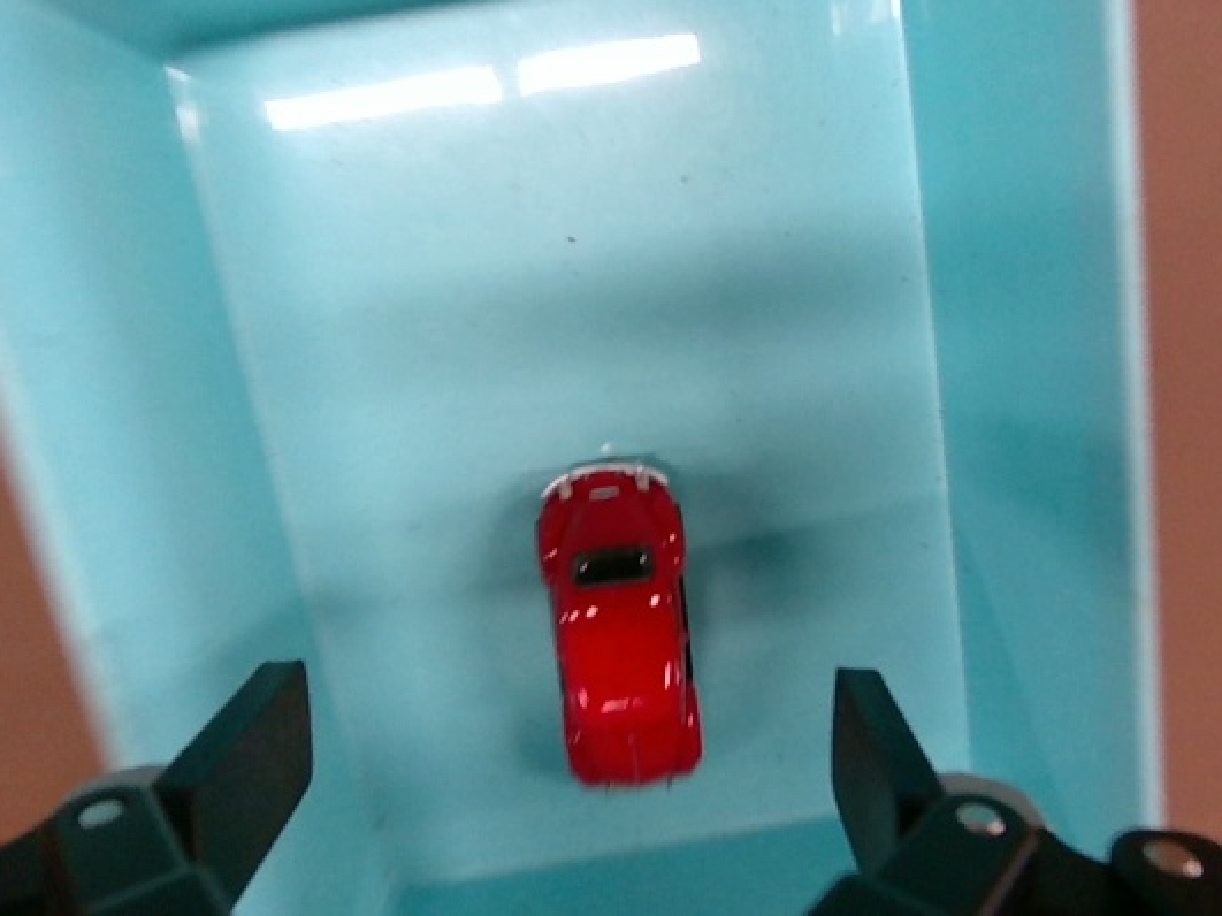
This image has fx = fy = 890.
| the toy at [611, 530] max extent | 96 mm |
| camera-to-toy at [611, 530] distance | 263 mm |
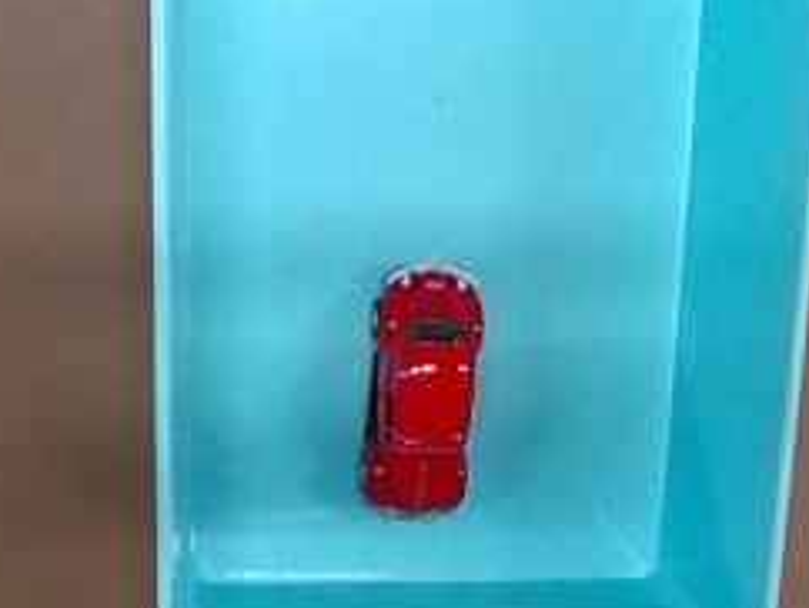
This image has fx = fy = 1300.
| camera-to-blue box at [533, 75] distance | 553 mm |
